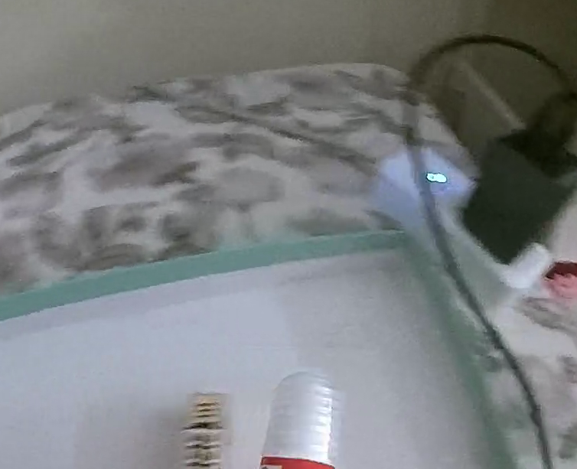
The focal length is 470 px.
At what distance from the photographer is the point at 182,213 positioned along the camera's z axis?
288 mm

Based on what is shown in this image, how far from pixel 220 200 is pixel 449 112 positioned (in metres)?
0.352

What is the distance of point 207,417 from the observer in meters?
0.177

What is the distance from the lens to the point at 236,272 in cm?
23.9

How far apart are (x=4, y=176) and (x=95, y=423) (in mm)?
231

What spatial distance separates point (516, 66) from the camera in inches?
17.55

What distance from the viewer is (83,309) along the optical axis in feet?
0.736

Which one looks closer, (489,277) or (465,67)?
(489,277)

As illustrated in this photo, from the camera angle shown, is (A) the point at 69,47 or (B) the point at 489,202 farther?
(A) the point at 69,47

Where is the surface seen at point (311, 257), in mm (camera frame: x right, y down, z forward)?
(12, 12, 245)

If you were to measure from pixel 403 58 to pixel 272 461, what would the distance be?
1.594 ft

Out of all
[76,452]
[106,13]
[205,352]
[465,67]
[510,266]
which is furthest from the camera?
[465,67]

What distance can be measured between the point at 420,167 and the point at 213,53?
0.262 metres

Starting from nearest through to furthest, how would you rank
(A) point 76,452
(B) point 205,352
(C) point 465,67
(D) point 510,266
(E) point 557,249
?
(A) point 76,452 → (B) point 205,352 → (D) point 510,266 → (E) point 557,249 → (C) point 465,67

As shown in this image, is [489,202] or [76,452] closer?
[76,452]

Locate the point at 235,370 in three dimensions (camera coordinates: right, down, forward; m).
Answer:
(-0.025, 0.064, 0.215)

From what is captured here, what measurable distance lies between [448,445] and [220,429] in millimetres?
106

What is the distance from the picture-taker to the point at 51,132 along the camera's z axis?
0.359m

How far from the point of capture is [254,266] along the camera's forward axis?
0.786 ft

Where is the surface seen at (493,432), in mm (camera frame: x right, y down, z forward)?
(92, 82, 181)

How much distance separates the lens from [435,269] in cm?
23.2

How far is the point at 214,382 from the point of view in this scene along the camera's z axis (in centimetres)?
21.0

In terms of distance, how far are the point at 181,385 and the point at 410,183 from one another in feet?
0.585
